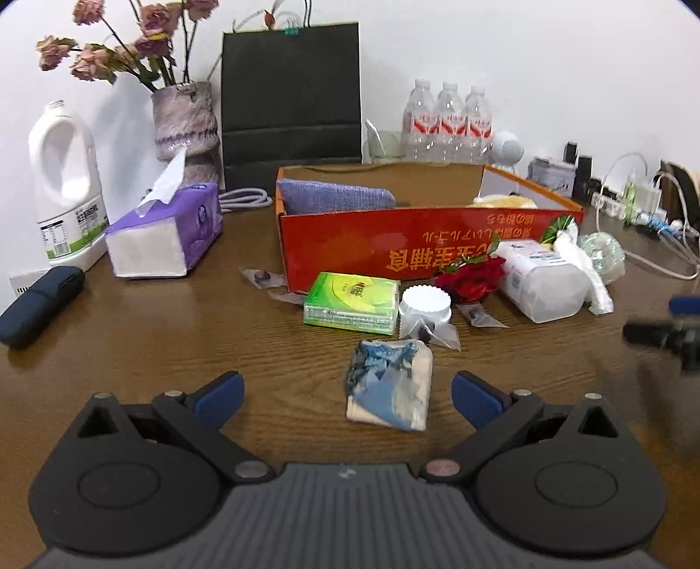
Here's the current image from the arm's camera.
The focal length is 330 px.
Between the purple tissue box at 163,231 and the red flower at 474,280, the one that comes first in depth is the red flower.
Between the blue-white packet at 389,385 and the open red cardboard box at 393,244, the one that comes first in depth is the blue-white packet.
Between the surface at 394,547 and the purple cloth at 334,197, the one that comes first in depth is the surface at 394,547.
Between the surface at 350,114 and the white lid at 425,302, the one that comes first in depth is the white lid at 425,302.
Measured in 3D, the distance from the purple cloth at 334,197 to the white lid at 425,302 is 4.2 inches.
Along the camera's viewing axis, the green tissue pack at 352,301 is 9.2 inches out.
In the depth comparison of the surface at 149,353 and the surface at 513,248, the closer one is the surface at 149,353.
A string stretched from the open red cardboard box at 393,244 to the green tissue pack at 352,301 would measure 2.6 inches.
